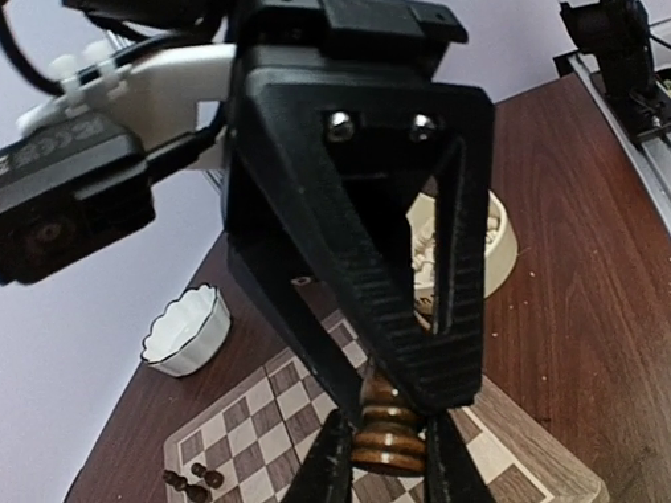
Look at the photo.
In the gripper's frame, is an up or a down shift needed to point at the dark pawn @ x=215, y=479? down
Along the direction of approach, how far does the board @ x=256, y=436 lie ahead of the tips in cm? 15.0
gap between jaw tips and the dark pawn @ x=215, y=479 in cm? 29.8
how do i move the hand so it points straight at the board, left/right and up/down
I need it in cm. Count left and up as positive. (11.0, -22.8)
